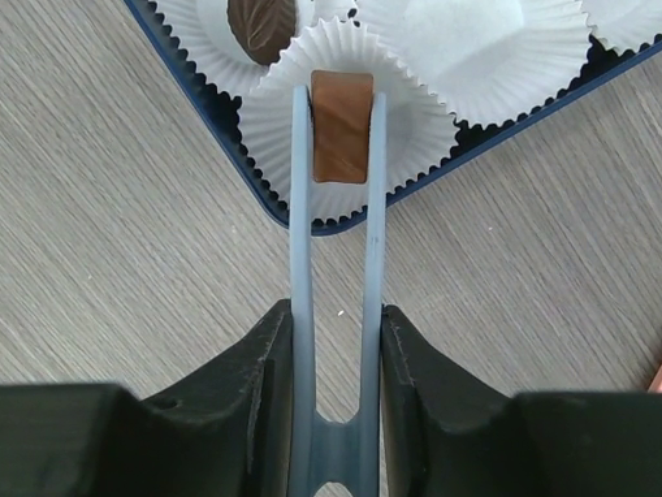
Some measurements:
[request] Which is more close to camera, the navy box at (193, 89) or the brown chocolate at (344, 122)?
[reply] The closer one is the brown chocolate.
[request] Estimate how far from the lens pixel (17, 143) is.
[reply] Approximately 9.0 inches.
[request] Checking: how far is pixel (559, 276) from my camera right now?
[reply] 8.9 inches or so.
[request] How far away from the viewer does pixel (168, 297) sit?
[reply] Its depth is about 9.6 inches.
